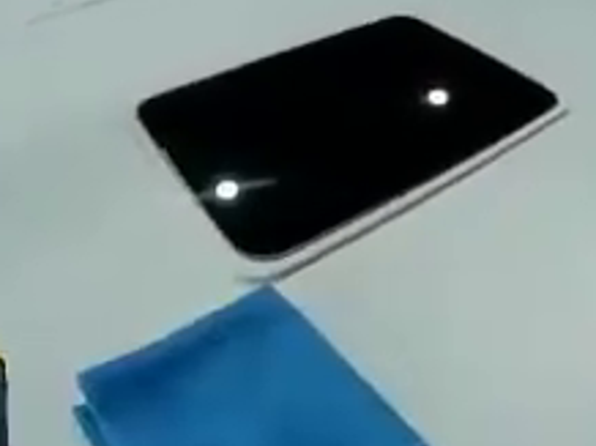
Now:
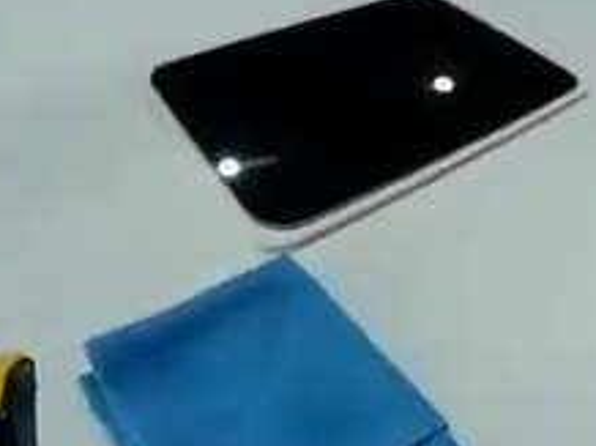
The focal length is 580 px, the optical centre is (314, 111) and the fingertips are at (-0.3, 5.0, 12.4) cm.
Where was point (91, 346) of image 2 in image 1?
[84, 377]
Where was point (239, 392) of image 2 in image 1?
[225, 421]
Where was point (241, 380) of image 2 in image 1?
[227, 410]
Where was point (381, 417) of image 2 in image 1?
[364, 441]
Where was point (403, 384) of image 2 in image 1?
[384, 409]
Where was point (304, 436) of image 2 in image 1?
out of view
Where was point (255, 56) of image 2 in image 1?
[240, 86]
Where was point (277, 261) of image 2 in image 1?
[259, 292]
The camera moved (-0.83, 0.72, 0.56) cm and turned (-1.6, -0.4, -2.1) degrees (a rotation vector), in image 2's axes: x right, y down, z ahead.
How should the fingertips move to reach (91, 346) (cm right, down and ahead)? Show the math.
Same point in image 1: (84, 377)
Lens distortion: too large to triangulate
Depth by eye ~ 18.0 cm
Right of the camera ~ -7.8 cm
Down from the camera ~ 8.2 cm
Offset = (right, down, depth) - fingertips = (-7.8, 8.2, 18.0) - (-0.3, 5.0, 12.4) = (-7.5, 3.2, 5.6) cm
Would the fingertips close on that exact spot? no
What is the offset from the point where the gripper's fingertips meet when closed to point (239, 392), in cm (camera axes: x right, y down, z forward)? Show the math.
Same point in image 1: (225, 421)
Lens distortion: too large to triangulate
Depth by eye ~ 17.4 cm
Right of the camera ~ -2.5 cm
Down from the camera ~ 9.3 cm
Offset = (right, down, depth) - fingertips = (-2.5, 9.3, 17.4) - (-0.3, 5.0, 12.4) = (-2.2, 4.3, 5.0) cm
Would the fingertips close on that exact spot? no
